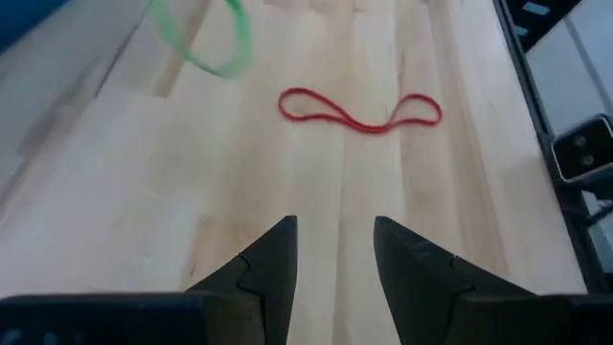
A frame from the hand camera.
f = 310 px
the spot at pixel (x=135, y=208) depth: 18 cm
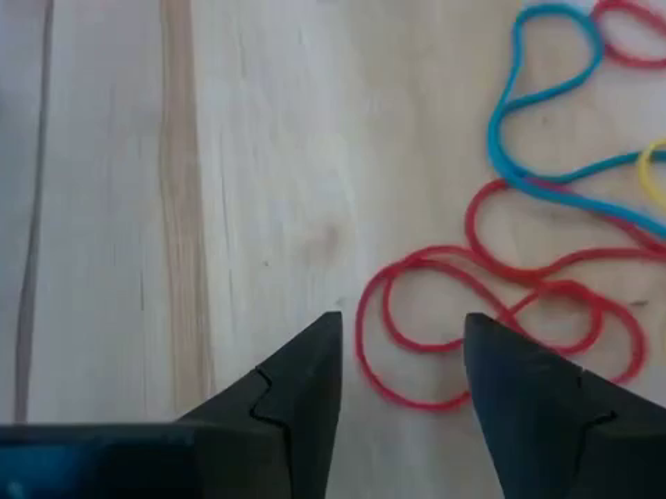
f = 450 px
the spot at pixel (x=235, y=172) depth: 13 cm
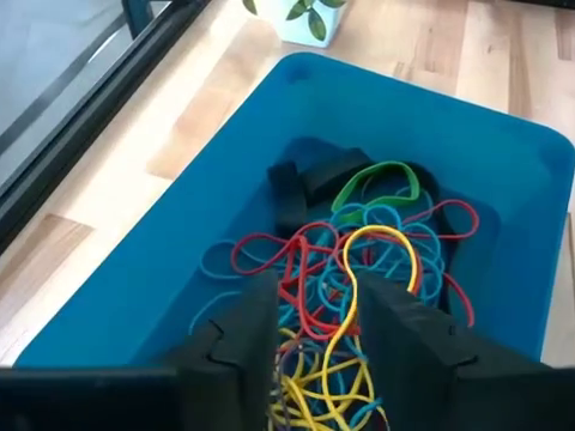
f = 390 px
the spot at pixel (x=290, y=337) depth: 21 cm
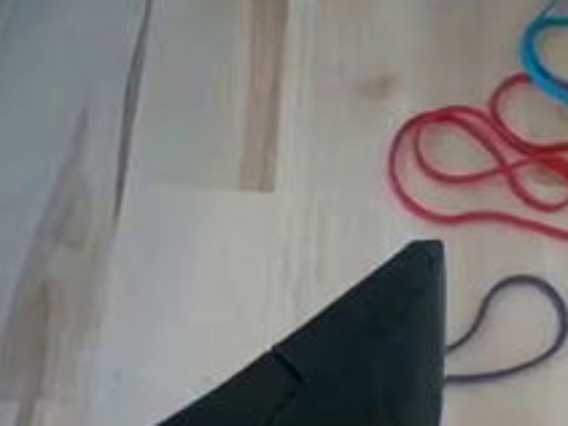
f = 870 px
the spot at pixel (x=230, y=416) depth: 7 cm
